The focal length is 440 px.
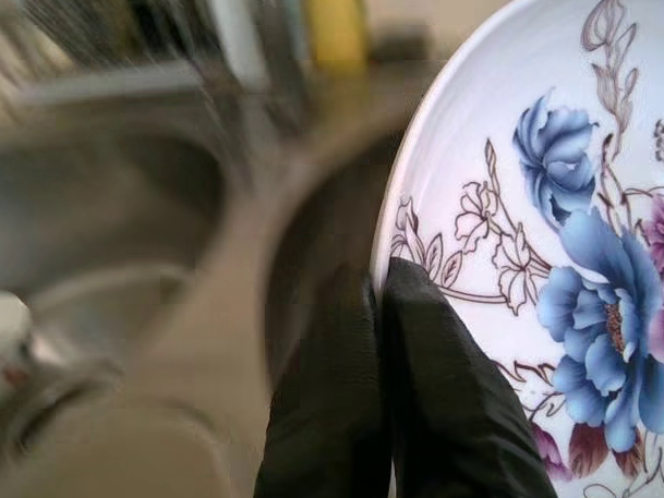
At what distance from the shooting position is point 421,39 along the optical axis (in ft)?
1.258

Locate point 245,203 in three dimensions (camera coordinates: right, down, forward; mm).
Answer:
(-49, -26, 252)

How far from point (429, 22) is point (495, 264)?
13.11 inches

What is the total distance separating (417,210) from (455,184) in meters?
0.016

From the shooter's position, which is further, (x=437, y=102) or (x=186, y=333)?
(x=186, y=333)

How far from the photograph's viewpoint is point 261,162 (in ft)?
0.951

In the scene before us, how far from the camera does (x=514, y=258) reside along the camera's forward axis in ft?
0.412

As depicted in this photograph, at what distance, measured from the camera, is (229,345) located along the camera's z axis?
167 millimetres

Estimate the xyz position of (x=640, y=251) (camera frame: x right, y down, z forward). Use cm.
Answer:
(9.7, 0.1, 13.7)

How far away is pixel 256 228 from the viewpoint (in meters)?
0.229

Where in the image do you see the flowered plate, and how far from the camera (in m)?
[575,296], 0.132 m

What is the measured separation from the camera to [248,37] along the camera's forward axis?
34.7 cm

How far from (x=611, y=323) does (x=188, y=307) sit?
6.12 inches

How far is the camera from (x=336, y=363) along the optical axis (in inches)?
2.45

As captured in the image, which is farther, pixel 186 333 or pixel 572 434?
pixel 186 333

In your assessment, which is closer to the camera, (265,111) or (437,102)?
(437,102)

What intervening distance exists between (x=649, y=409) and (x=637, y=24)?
113 millimetres

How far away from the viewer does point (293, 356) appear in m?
0.068
